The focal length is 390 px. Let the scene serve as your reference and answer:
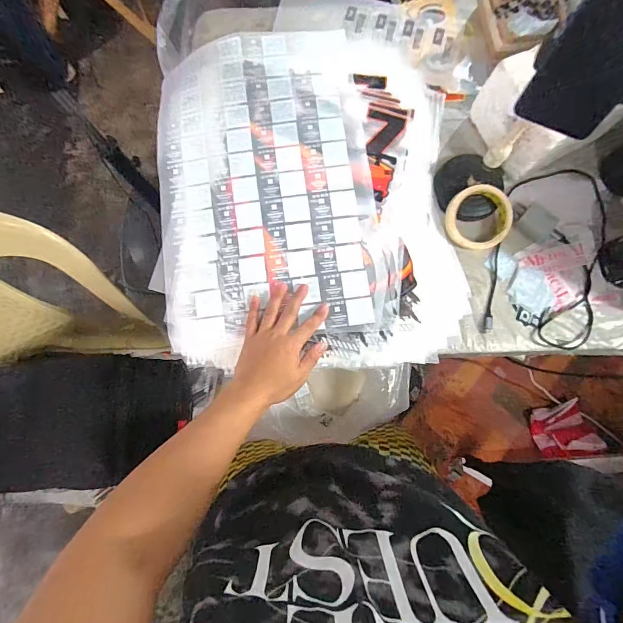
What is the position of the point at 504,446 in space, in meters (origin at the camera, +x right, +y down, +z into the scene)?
(0.663, 0.465, 1.326)

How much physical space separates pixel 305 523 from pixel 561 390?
4.383 feet

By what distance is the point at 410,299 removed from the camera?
569mm

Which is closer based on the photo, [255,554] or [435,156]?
[255,554]

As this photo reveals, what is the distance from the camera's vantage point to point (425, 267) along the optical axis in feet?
1.919

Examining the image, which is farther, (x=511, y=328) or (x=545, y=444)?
(x=545, y=444)

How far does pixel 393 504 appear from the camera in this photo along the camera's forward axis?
0.356m

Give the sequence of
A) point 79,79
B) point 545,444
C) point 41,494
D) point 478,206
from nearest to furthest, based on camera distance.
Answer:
point 478,206, point 41,494, point 545,444, point 79,79

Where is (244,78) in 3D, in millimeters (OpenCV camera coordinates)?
(-106, -371, 612)

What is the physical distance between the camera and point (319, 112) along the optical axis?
0.603 metres

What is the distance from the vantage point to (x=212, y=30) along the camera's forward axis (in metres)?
0.641

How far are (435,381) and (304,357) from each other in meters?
0.910

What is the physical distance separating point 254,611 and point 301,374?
12.15 inches

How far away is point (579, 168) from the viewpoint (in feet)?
2.064

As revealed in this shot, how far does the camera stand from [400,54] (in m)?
0.644

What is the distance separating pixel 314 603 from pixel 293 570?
0.049 m

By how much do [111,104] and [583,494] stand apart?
195.9 cm

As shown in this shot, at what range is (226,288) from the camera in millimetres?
566

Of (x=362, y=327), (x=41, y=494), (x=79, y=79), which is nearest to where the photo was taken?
(x=362, y=327)

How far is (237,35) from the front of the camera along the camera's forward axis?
2.064 feet

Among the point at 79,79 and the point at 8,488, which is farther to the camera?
the point at 79,79

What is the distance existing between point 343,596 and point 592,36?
44.9 centimetres

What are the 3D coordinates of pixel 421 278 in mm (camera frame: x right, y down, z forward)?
(165, -50, 580)
